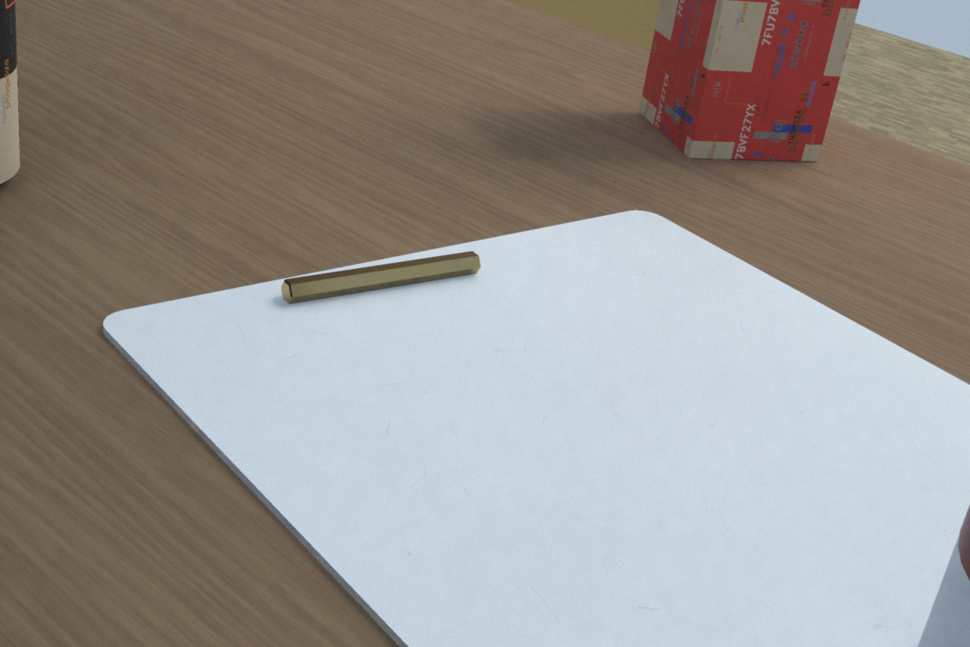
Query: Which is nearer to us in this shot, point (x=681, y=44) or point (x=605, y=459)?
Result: Point (x=605, y=459).
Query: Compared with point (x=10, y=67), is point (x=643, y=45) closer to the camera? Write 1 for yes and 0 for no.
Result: 0
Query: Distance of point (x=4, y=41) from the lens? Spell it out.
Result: Nineteen inches.
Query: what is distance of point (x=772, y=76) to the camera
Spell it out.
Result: Twenty-five inches.
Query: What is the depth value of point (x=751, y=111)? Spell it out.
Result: Twenty-six inches.
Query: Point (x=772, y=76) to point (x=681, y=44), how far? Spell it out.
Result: Two inches.
